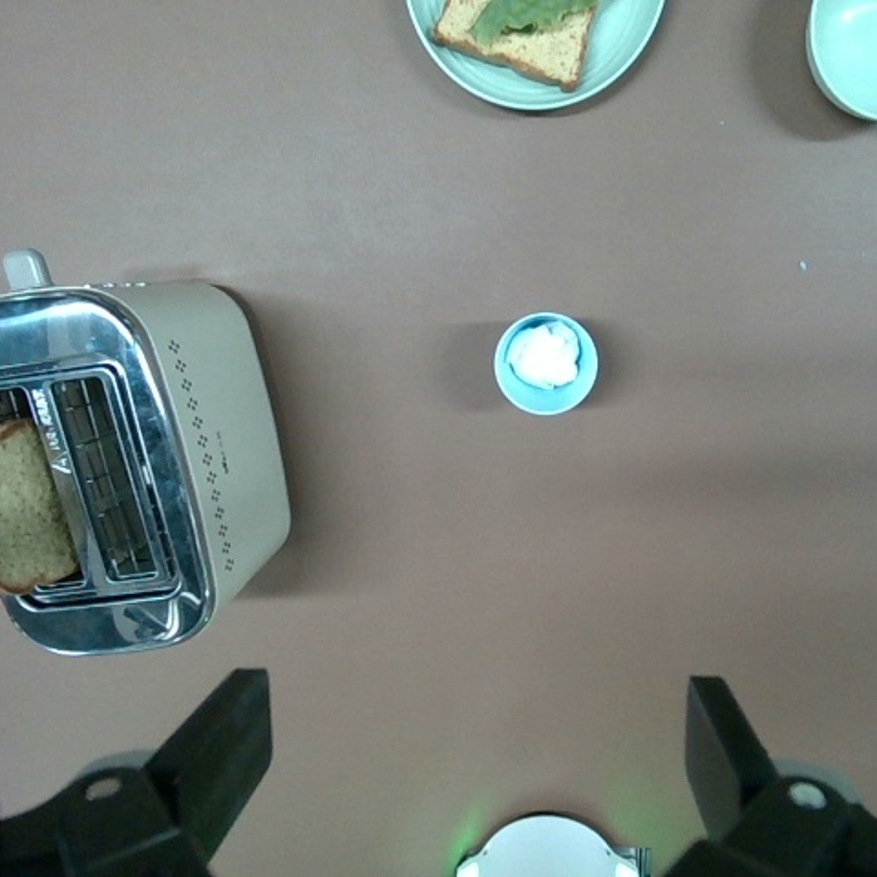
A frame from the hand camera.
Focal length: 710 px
Q: Estimate the sideways and vertical offset of the toaster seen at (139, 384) from the gripper's line of sight. [m]
A: 0.23 m to the left; 0.08 m up.
Q: What left/right and up/down correction puts the light-blue cup seen at (532, 401) dead ahead of the jaws, in m?
A: 0.02 m to the right; 0.06 m up.
Q: how far is the toaster in front of gripper along the direction its pointing
[m]
A: 0.29 m.
Q: Checking: how far is the light-blue cup seen at (532, 401) from my camera right now, in m?
A: 0.58 m.
